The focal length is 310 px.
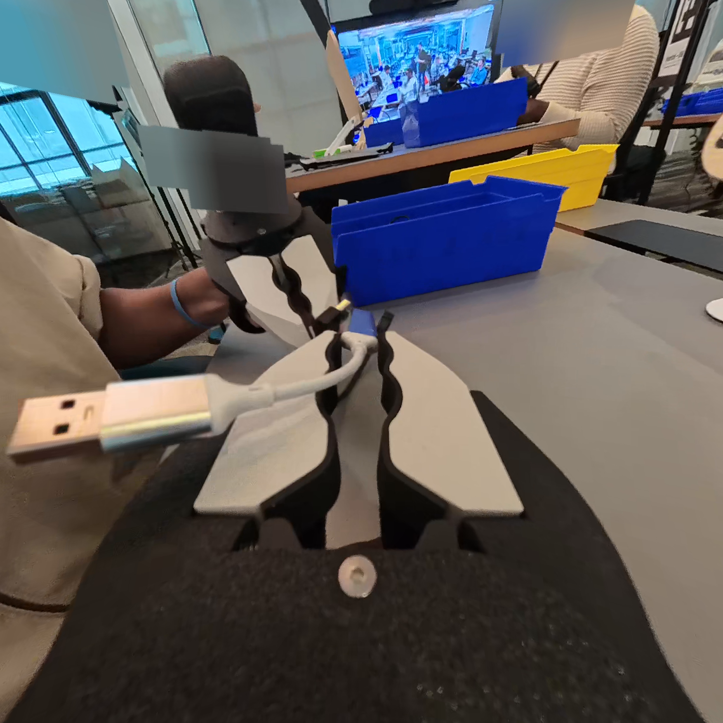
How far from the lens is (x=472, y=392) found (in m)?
0.093

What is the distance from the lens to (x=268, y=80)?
3.984 m

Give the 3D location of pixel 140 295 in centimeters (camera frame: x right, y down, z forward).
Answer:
(-24.2, -7.2, 34.3)

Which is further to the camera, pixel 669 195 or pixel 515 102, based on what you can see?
pixel 669 195

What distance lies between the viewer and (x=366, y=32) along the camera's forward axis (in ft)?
9.702

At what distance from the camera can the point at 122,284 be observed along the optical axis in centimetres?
361.8

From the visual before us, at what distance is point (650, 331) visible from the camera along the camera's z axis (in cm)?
29.0

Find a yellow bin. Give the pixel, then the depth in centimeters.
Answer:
[545,173], 59.2 centimeters

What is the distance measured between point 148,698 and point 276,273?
0.208 metres

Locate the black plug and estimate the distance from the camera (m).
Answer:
[333,312], 0.185 m

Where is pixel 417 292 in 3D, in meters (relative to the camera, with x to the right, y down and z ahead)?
(0.078, -0.096, 0.435)

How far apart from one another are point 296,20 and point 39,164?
3.579 m

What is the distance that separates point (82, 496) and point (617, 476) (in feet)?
1.244

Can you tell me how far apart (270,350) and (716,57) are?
397.9cm

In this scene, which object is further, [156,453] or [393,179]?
[393,179]

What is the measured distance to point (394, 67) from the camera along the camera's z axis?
10.261 ft

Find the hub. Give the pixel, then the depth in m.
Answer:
[362, 322], 0.151 m

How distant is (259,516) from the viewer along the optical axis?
62 millimetres

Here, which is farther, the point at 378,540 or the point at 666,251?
the point at 666,251

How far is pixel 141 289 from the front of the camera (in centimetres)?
35.0
